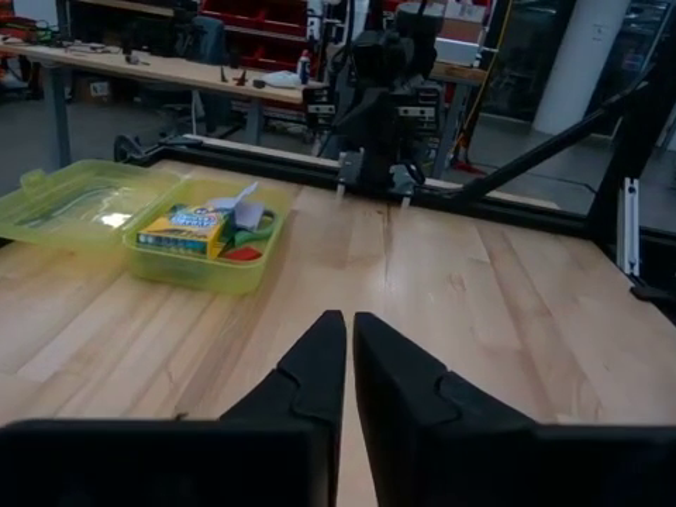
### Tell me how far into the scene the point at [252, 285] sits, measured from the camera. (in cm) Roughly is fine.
43 centimetres

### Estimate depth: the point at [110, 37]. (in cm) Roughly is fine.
339 centimetres

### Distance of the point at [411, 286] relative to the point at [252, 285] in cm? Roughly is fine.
18 centimetres

